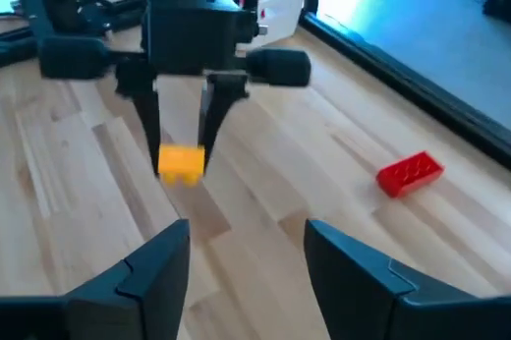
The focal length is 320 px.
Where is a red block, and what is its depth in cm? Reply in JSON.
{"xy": [418, 170], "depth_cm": 35.7}
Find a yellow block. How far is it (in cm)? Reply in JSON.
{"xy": [182, 158], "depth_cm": 25.4}
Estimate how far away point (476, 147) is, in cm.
40.2
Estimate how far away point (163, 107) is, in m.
0.464
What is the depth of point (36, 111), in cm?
46.7
